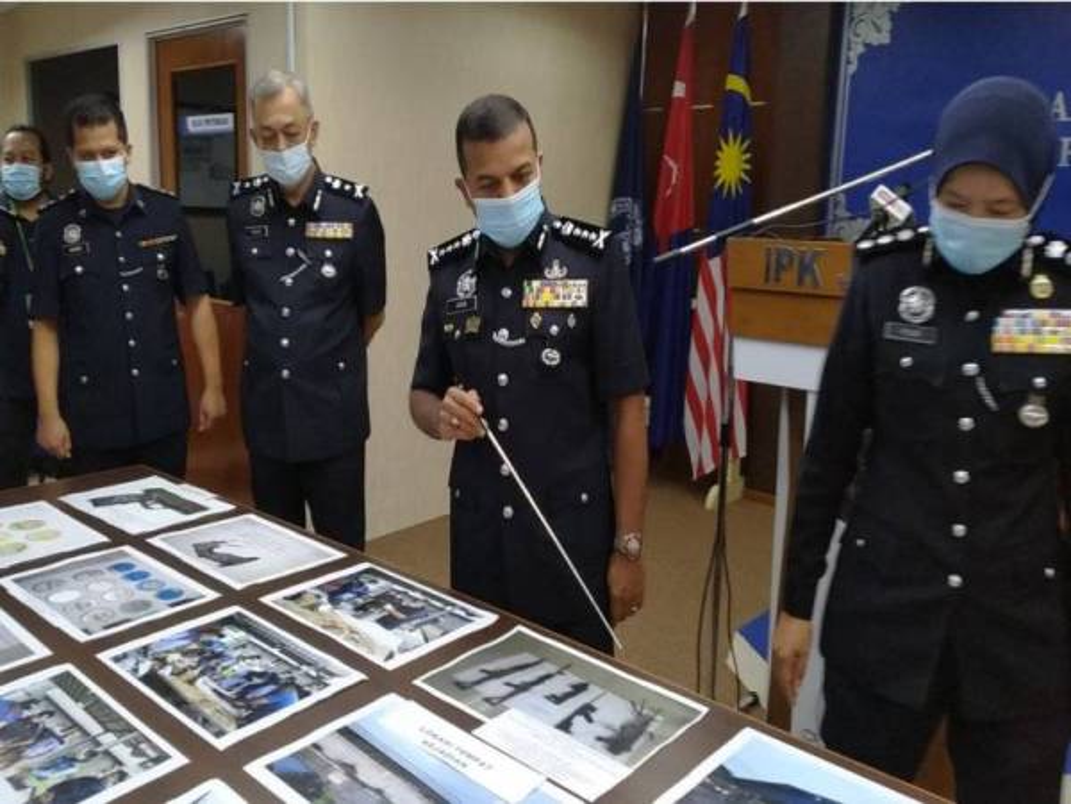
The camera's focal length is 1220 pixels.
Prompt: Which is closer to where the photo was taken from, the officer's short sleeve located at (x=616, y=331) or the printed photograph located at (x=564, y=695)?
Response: The printed photograph.

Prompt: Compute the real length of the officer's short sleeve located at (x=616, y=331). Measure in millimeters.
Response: 284 mm.

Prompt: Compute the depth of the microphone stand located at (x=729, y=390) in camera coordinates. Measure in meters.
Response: 2.496 m.

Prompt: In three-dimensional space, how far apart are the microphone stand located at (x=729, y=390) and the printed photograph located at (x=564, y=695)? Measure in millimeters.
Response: 941 mm.

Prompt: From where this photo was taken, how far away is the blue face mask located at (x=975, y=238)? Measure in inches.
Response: 70.5 in.

